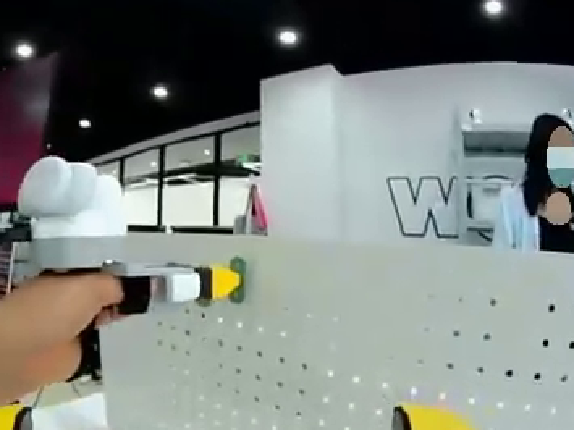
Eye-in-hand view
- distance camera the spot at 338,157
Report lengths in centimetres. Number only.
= 269
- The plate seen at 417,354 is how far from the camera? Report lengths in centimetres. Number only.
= 24
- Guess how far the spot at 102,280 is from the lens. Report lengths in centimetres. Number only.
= 19
